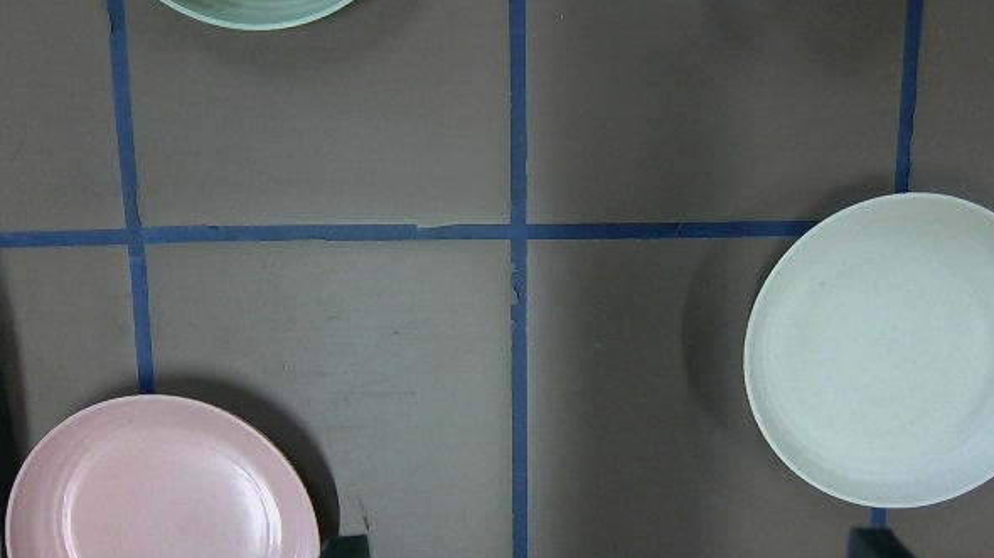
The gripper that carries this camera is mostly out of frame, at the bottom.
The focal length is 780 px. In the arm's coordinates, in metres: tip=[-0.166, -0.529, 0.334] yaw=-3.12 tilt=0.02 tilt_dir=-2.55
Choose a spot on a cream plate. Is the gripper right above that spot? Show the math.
Cream plate: at (907, 349)
Where the gripper would land: (556, 305)
Offset right in the image ≈ 0.225 m
Offset up in the image ≈ -0.035 m
Image right, in the arm's axes = (cos(yaw), sin(yaw)) = (cos(-3.12), sin(-3.12)) = (-1.000, -0.022)
Image up, in the arm's axes = (-sin(yaw), cos(yaw)) = (0.022, -1.000)
Move = offset right × image right + offset up × image up = 0.225 × (-1.000, -0.022) + (-0.035) × (0.022, -1.000) = (-0.226, 0.030) m
Target = tip + move = (-0.166, -0.529) + (-0.226, 0.030) = (-0.392, -0.499) m
Length of the move = √((-0.226)² + 0.030²) = 0.228 m
Lined up (within 0.02 m)? 0.228 ≥ 0.02, so no
